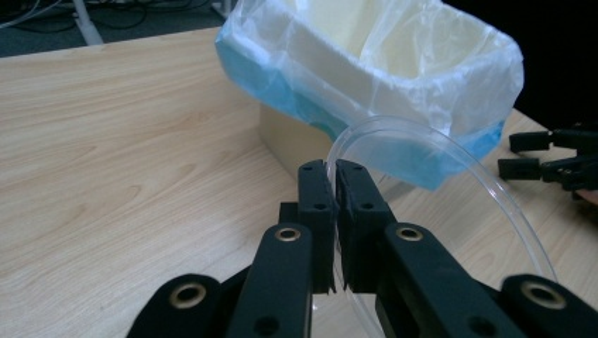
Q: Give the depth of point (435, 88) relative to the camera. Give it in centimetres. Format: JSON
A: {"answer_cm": 17.5}
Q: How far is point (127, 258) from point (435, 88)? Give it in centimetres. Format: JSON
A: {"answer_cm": 23.7}
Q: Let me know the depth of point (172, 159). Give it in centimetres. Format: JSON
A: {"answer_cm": 28.7}
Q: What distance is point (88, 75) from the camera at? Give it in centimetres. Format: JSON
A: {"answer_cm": 34.1}
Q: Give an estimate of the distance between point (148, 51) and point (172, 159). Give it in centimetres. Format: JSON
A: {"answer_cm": 19.1}
